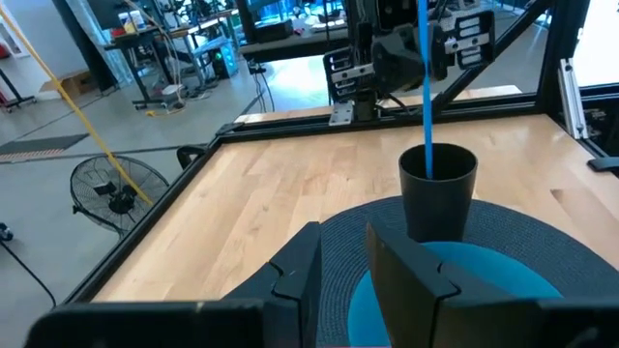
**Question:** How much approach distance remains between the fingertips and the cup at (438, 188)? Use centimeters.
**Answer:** ~17.7 centimeters

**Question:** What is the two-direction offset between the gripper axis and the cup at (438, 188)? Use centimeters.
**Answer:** right by 10.9 centimeters, down by 5.5 centimeters

